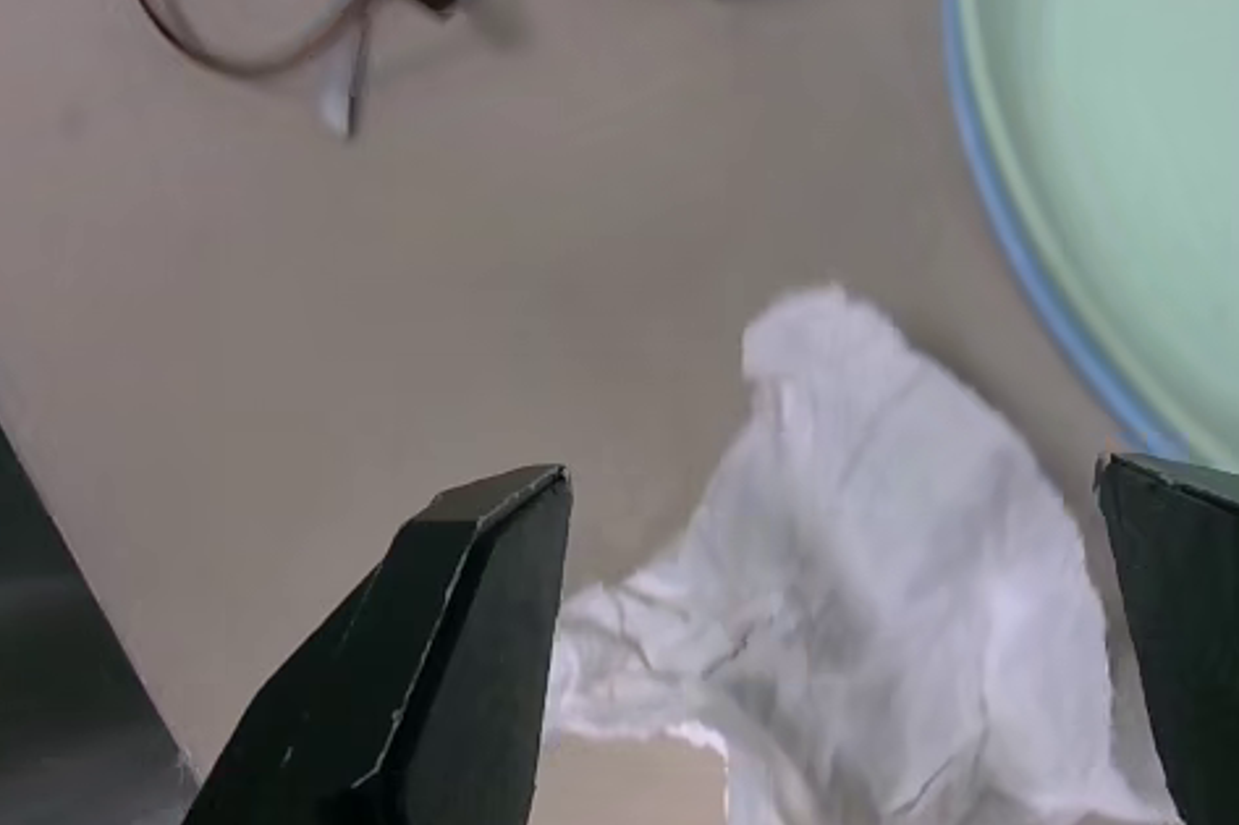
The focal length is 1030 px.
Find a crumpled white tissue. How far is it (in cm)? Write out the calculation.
Location: (863, 624)
Edge pixels: (725, 819), (1055, 485)
Size in the image = sqrt((1055 - 725)^2 + (819 - 485)^2) = 470 px
True size ≈ 6.3 cm
Depth = focal length * true size / size in the image = 1030 * 6.3 / 470 = 13.8 cm
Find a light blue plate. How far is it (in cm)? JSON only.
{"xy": [1030, 271], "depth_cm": 15.5}
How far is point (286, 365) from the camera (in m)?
0.155
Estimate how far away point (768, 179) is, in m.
0.167
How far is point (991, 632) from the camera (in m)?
0.140
